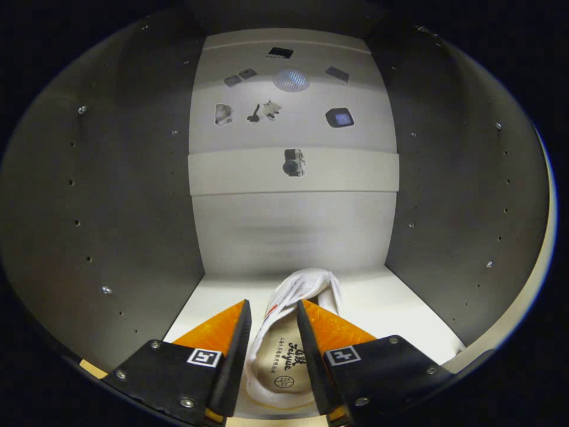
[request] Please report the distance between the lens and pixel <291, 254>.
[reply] ~30.1 cm
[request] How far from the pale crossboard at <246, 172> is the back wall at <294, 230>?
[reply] ~12.2 cm
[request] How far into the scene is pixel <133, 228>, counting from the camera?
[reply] ~13.9 cm
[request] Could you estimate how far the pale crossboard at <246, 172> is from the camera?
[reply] ~26.9 cm
